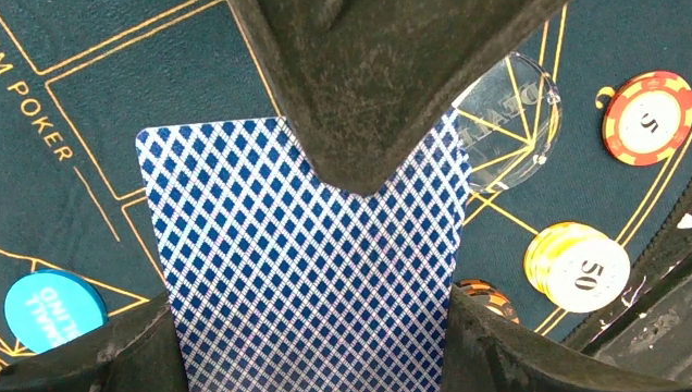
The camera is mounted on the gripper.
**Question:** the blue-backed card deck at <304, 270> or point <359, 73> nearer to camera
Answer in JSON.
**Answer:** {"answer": "point <359, 73>"}

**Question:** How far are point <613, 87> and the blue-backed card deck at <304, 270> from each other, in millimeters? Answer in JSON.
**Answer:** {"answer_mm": 189}

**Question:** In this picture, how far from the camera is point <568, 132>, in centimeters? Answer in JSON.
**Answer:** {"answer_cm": 22.5}

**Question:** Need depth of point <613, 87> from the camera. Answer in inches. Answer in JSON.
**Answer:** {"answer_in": 8.7}

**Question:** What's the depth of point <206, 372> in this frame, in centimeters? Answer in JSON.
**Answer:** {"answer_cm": 10.7}

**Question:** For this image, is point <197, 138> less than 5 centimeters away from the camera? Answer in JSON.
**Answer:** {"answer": false}

